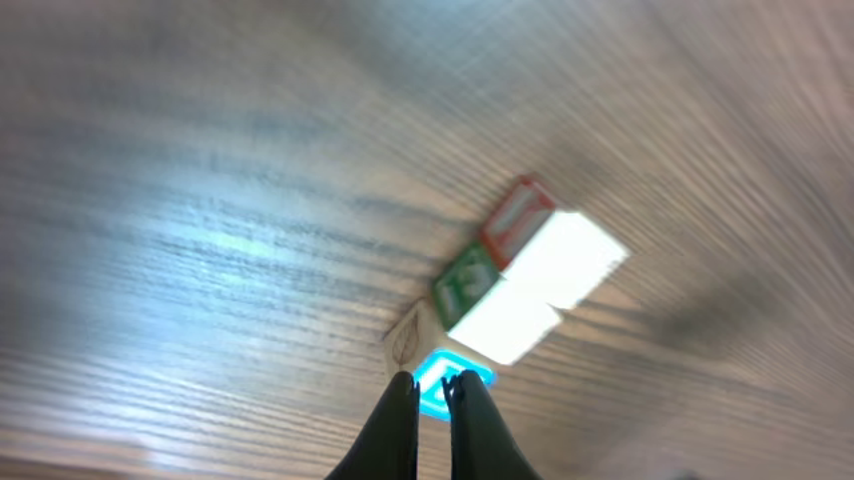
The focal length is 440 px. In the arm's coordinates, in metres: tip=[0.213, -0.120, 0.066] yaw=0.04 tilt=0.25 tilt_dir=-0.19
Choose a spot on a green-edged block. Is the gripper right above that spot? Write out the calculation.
Green-edged block: pixel (467, 280)
Going straight down, the gripper lands at: (376, 231)
Offset right in the picture ≈ 0.031 m
Offset up in the picture ≈ -0.015 m
Picture right, in the arm's axes = (cos(yaw), sin(yaw)) = (cos(0.04), sin(0.04)) = (0.999, 0.040)
Picture up, in the arm's axes = (-sin(yaw), cos(yaw)) = (-0.040, 0.999)
Move = offset right × picture right + offset up × picture up = 0.031 × (0.999, 0.040) + (-0.015) × (-0.040, 0.999) = (0.032, -0.014) m
New position = tip + move = (0.213, -0.120) + (0.032, -0.014) = (0.245, -0.134) m
Distance to move = √(0.032² + (-0.014)²) = 0.035 m
Lined up (within 0.02 m)? 0.035 ≥ 0.02, so no
